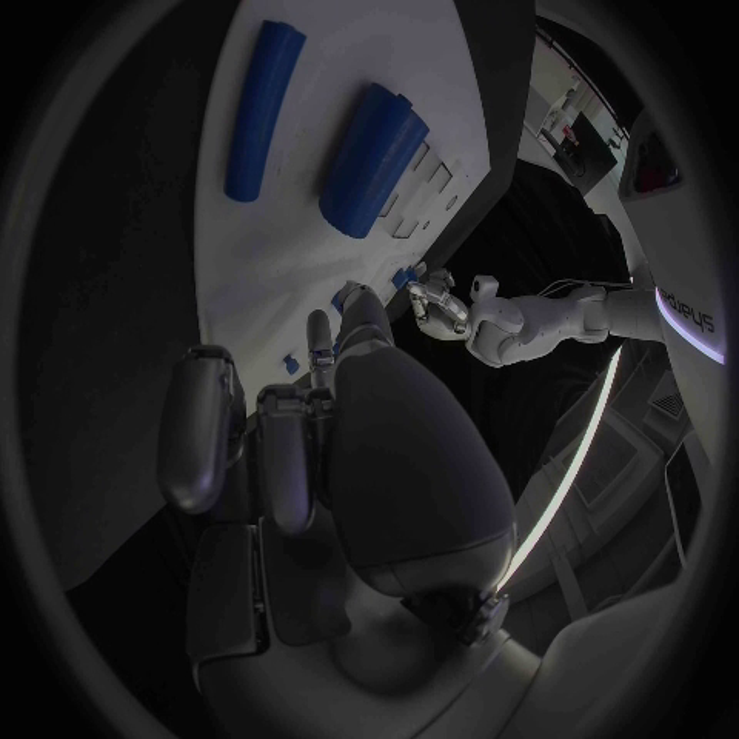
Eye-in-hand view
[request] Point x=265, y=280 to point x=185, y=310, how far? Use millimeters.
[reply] 52
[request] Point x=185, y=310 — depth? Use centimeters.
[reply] 8.9
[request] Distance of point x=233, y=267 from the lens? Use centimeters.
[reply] 9.3
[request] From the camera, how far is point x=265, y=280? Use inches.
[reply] 4.8
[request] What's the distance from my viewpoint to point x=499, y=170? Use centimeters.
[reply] 28.8
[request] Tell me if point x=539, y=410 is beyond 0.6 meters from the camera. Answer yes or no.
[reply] yes
